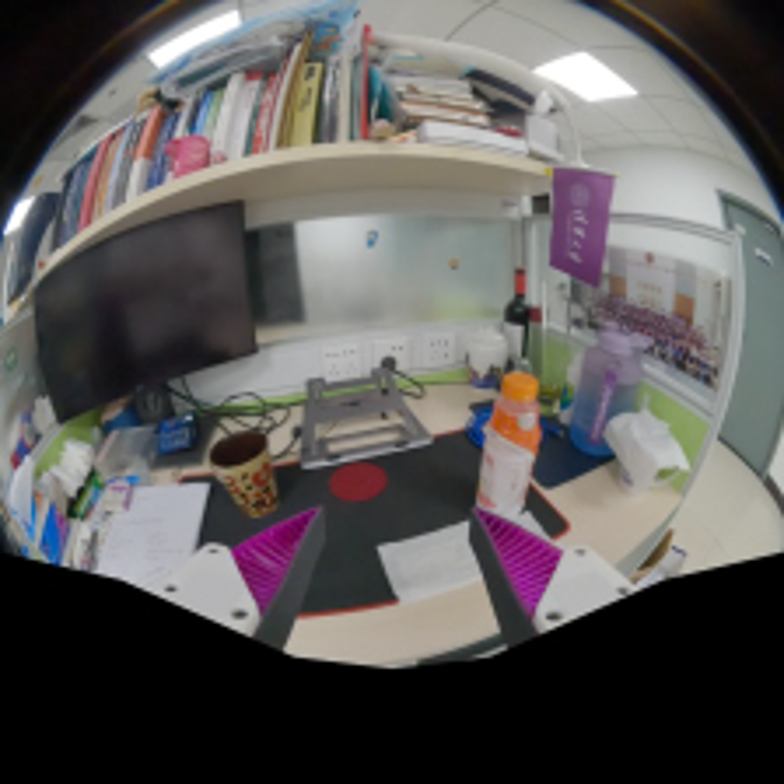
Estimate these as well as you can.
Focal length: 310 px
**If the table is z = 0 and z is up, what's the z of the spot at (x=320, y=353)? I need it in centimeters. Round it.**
The spot at (x=320, y=353) is 11 centimetres above the table.

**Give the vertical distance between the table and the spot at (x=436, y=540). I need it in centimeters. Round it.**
Relative to the table, the height of the spot at (x=436, y=540) is 0 centimetres.

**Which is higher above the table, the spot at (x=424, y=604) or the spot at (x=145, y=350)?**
The one that's higher is the spot at (x=145, y=350).

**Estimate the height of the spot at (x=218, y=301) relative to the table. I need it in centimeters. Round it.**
Relative to the table, the height of the spot at (x=218, y=301) is 27 centimetres.

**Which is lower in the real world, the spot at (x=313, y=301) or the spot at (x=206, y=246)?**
The one that's lower is the spot at (x=313, y=301).

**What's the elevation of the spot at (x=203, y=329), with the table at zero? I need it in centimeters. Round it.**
Relative to the table, the height of the spot at (x=203, y=329) is 23 centimetres.

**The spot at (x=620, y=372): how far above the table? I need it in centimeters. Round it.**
Relative to the table, the height of the spot at (x=620, y=372) is 17 centimetres.

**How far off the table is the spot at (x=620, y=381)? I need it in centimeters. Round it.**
The spot at (x=620, y=381) is 16 centimetres above the table.

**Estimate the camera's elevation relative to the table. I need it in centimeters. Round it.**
The lens's height over the table is 33 centimetres.

